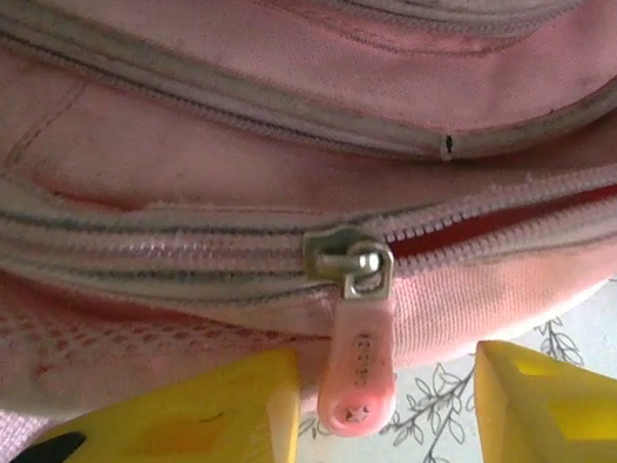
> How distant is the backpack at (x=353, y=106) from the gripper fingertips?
Around 5.2 centimeters to the backpack at (x=353, y=106).
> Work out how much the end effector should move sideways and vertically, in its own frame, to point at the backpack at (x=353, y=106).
It's 0.7 centimeters left and 3.6 centimeters up in the gripper's frame.
